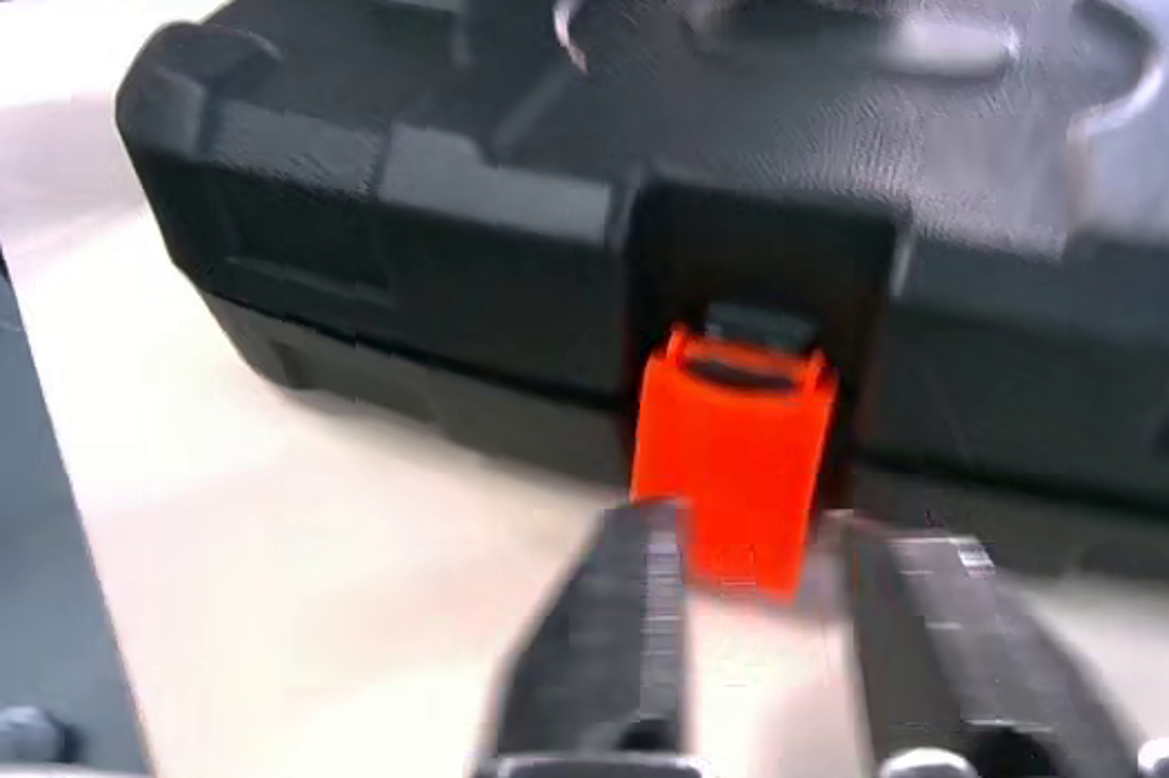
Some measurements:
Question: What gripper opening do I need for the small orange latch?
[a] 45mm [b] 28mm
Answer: b

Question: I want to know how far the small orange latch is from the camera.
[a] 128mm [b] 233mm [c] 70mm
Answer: a

